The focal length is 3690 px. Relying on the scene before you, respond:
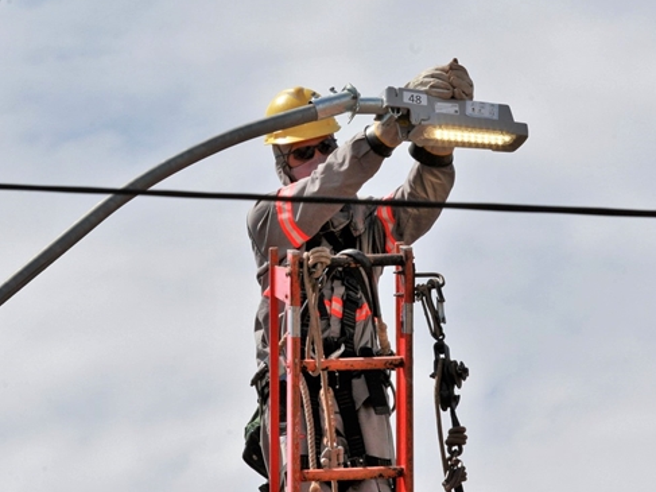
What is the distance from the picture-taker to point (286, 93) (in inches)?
910

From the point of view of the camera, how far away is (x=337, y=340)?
782 inches

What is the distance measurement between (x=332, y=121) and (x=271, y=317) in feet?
9.56

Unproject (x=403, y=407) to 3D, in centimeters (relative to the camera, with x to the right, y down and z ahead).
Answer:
(39, 84, 1917)

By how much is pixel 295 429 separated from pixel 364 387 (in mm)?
1249

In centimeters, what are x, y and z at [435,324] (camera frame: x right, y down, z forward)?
(56, 41, 1920)

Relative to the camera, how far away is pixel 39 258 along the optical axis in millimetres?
16058

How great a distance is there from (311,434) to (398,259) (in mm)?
1087

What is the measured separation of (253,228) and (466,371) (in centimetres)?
244

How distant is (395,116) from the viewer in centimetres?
1848

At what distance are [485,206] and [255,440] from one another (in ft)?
21.5

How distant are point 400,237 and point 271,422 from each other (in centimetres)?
241

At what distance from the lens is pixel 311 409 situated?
1922 centimetres

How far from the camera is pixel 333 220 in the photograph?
20.8 meters

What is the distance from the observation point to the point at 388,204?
15.1 meters

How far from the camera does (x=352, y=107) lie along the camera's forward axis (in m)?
17.9

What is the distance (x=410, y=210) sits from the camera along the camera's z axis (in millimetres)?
21340

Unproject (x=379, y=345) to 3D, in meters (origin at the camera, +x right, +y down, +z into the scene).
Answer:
(0.27, 0.53, 19.62)
